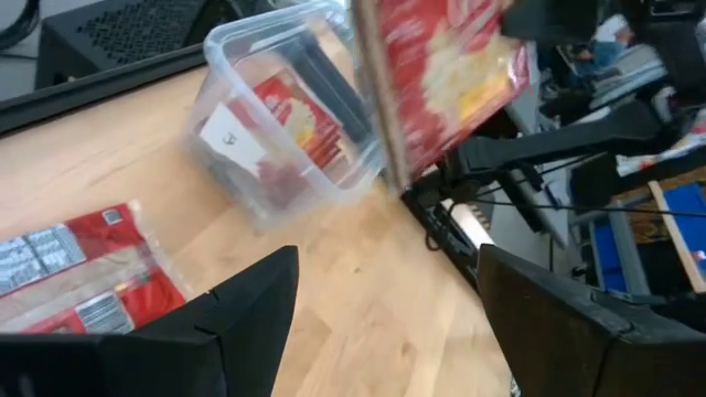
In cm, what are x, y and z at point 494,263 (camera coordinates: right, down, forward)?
(3.6, 1.6, 9.3)

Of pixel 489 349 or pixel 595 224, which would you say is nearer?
pixel 489 349

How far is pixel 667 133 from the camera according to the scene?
1.574ft

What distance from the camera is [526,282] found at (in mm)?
78

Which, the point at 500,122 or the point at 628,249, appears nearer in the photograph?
the point at 500,122

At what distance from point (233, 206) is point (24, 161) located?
179mm

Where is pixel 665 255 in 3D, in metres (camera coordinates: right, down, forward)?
(2.333, 0.402, 2.658)

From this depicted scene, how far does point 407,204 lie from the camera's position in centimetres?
63.6

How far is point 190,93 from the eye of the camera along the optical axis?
42.2 centimetres

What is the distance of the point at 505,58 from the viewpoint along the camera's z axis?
229mm

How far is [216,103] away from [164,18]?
0.628 metres

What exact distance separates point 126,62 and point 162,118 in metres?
0.404

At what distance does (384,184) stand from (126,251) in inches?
15.92

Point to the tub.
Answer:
[237, 66]

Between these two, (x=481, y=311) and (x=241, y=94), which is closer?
(x=241, y=94)

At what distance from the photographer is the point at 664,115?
48.4 cm

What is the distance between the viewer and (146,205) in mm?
341

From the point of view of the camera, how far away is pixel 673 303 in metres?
0.548
